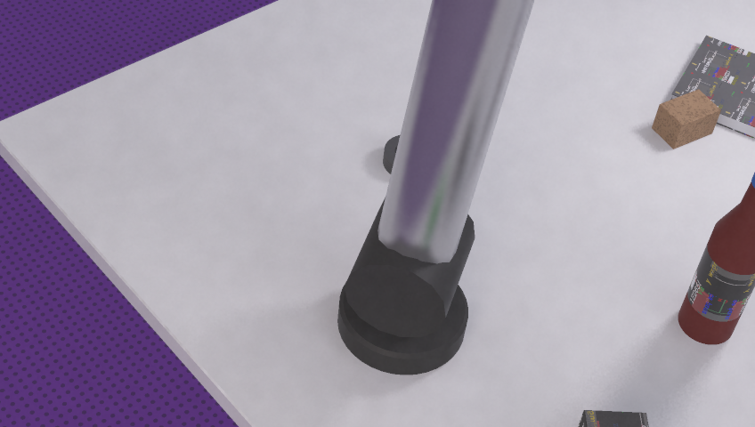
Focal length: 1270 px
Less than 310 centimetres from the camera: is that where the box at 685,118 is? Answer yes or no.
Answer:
yes
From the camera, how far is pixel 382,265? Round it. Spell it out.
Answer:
one hundred eighteen centimetres
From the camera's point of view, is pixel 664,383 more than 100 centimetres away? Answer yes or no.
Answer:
yes
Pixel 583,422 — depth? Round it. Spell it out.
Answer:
one hundred seventeen centimetres
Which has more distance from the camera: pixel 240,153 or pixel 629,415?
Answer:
pixel 240,153
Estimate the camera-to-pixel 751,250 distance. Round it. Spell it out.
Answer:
one hundred twenty-four centimetres
